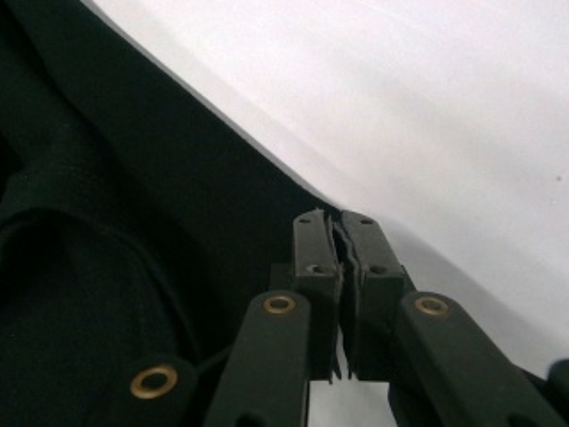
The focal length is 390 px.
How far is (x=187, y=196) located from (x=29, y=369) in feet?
0.20

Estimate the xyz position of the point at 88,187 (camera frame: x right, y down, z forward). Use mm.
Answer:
(-46, -6, 90)

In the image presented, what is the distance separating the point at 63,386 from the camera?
98 mm

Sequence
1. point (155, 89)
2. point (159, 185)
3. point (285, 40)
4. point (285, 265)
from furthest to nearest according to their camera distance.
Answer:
point (285, 40) → point (155, 89) → point (159, 185) → point (285, 265)

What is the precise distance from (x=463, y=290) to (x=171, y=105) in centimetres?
10.7

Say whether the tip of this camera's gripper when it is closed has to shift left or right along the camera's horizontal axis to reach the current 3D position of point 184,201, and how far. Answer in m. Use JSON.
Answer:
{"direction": "left", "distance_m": 0.039}

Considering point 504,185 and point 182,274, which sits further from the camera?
point 504,185

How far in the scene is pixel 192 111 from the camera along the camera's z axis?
0.419 ft

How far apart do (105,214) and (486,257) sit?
0.336 feet

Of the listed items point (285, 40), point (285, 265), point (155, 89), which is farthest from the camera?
point (285, 40)

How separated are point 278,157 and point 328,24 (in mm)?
63

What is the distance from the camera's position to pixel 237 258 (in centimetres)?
9.6

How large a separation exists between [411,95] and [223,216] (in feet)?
0.27

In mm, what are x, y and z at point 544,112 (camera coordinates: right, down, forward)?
(84, -32, 122)

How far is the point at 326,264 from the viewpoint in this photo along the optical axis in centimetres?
7.9

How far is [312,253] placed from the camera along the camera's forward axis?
83mm

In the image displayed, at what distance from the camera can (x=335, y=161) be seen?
0.13 meters

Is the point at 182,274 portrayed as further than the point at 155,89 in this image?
No

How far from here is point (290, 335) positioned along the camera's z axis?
0.201 feet

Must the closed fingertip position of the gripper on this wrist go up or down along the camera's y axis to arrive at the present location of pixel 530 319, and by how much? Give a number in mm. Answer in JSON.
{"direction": "down", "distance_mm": 22}

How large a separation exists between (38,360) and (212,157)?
72mm

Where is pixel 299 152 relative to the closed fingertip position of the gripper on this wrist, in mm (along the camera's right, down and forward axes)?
(-6, -28, 26)

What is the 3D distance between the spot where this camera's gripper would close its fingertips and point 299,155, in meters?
0.04

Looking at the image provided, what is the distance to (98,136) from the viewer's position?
0.375 feet

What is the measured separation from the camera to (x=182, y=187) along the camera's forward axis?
0.11 meters

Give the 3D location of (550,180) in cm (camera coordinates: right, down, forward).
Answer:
(8.0, -1.0, 11.4)

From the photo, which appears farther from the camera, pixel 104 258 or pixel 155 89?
pixel 155 89
